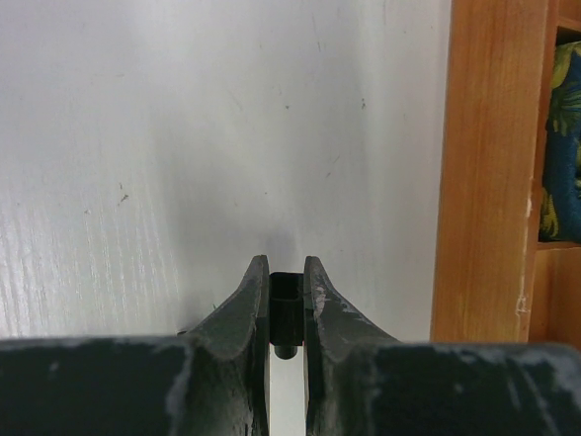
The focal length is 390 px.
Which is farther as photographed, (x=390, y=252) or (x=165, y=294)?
(x=390, y=252)

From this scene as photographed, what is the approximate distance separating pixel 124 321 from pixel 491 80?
174 millimetres

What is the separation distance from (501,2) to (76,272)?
0.194 meters

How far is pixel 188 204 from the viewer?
0.475ft

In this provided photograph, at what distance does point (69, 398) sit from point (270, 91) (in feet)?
0.450

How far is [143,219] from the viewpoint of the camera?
0.458 feet

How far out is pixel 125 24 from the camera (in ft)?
0.431

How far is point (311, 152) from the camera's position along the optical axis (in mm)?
161

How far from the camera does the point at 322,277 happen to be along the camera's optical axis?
0.388 ft

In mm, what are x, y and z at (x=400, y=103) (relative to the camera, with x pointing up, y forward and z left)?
(52, 174, -50)

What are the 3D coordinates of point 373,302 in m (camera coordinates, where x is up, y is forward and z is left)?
(-0.039, 0.179, -0.038)

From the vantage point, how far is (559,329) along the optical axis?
21.7 centimetres

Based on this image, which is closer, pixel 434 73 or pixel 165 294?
pixel 165 294

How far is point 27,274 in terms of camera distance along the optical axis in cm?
12.8

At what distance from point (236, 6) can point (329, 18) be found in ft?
0.129

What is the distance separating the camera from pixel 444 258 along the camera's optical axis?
18.5cm

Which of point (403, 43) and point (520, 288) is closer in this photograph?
point (520, 288)
